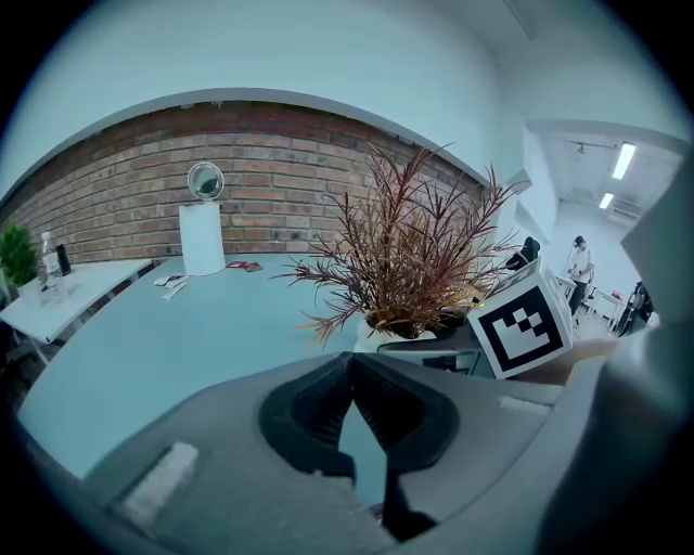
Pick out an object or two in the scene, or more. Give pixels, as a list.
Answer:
- plant [406,256]

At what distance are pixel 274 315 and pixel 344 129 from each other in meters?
0.821

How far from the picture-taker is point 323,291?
1.407ft

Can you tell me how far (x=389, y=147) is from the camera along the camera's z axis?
71.3 cm

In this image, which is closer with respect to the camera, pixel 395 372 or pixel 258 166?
pixel 395 372

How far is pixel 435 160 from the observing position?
830mm

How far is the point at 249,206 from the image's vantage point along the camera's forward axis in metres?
0.593

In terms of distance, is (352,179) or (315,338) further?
(352,179)

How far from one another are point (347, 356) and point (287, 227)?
2.296 ft

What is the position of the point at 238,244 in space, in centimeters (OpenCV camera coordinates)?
(-48.0, -13.5, 62.6)

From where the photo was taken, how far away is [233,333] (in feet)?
0.781

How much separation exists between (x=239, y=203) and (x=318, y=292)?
0.529 meters

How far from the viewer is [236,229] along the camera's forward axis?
603 mm

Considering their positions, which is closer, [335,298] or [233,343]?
[233,343]

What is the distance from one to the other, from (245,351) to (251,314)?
9.7 cm

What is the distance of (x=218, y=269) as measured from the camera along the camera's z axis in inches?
17.57

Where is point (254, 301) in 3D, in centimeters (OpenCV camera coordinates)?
(-21.2, 6.0, 33.6)

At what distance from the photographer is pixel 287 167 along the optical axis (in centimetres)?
59.3
